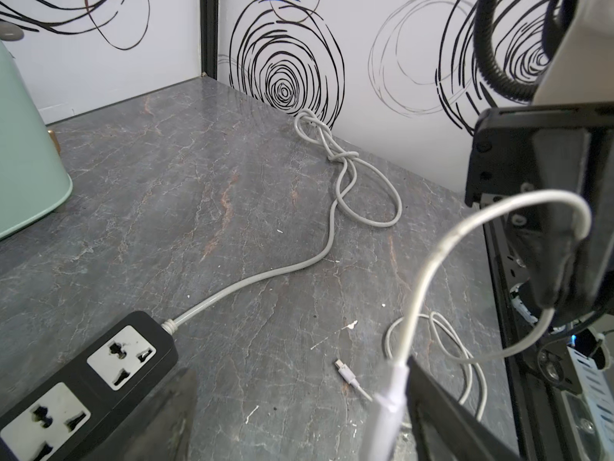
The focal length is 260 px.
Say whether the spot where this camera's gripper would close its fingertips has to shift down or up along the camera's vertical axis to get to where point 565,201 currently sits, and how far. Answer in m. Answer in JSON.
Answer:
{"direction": "up", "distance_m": 0.061}

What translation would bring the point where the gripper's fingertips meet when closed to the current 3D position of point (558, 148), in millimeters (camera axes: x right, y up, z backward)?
(122, 88, -32)

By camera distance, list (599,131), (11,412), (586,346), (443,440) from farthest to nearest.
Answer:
(586,346) > (11,412) > (599,131) > (443,440)

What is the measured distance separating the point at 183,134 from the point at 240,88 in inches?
12.56

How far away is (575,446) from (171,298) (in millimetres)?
438

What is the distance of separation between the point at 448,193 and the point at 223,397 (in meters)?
0.552

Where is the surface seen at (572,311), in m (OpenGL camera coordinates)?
(0.105, -0.030, -0.105)

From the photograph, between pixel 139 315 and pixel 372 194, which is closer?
pixel 139 315

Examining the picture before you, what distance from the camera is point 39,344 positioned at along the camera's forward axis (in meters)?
0.206

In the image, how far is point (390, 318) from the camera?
31.7 cm

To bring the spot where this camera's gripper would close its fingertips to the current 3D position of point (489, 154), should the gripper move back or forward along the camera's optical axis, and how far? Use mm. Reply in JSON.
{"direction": "forward", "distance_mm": 62}

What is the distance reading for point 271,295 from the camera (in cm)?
29.3

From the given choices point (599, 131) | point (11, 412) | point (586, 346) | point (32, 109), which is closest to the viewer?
point (599, 131)

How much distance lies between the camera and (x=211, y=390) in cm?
21.9

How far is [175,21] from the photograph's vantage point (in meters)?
0.542

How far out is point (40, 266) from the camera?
24.6 centimetres

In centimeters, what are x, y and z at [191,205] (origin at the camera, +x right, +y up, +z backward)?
(-15.9, 3.1, -35.0)

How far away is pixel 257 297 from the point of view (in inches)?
11.29

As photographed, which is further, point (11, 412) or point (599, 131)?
point (11, 412)

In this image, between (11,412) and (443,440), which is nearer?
(443,440)

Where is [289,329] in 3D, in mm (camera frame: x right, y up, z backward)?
(-19, -99, -273)

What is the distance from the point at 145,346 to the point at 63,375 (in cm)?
5.1

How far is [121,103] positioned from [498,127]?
0.576 metres

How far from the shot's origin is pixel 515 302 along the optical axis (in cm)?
36.9

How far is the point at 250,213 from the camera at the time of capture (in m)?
0.370

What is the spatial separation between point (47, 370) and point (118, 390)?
0.245 ft

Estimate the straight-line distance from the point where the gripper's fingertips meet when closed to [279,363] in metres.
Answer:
0.170
